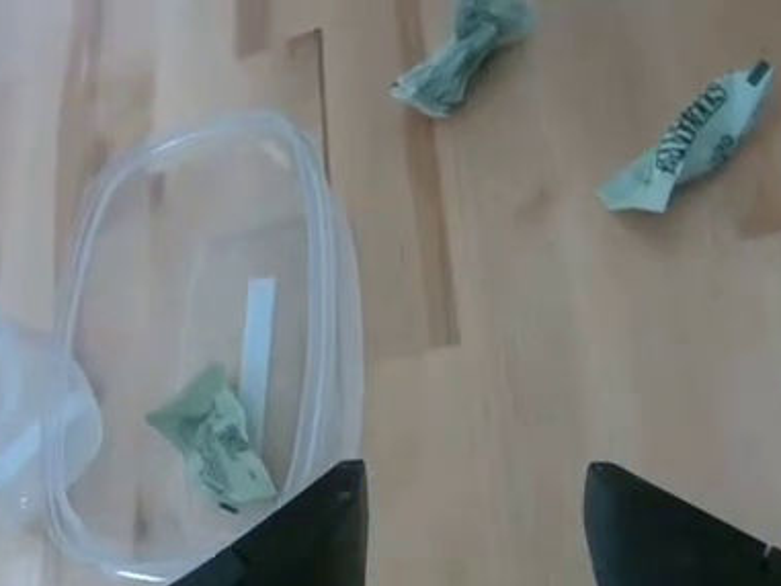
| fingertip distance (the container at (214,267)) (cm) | 18.9 |
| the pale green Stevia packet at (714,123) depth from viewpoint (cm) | 19.7 |
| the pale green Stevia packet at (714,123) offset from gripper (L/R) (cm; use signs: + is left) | -7.8 |
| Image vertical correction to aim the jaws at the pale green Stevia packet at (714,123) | up |
